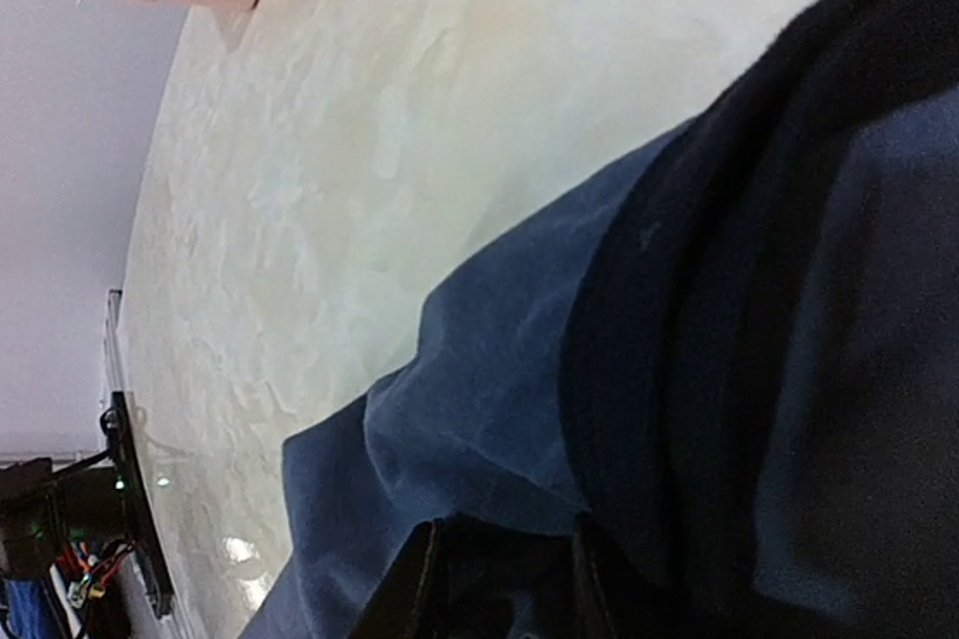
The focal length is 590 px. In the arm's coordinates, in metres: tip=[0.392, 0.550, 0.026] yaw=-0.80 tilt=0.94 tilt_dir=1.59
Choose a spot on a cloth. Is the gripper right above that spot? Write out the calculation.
Cloth: at (759, 349)
Spot straight below the gripper: (528, 540)
Offset right in the image: about 0.041 m
Offset up in the image: about 0.034 m
Image right, in the arm's axes = (cos(yaw), sin(yaw)) = (cos(-0.80), sin(-0.80)) = (0.697, -0.717)
Image up, in the arm's axes = (-sin(yaw), cos(yaw)) = (0.717, 0.697)
Move = offset right * image right + offset up * image up = 0.041 * (0.697, -0.717) + 0.034 * (0.717, 0.697) = (0.053, -0.006) m
Target = tip + move = (0.392, 0.550) + (0.053, -0.006) = (0.445, 0.544) m
Distance to move = sqrt(0.053^2 + (-0.006)^2) = 0.053 m
Lined up (within 0.02 m)? 0.053 >= 0.02, so no
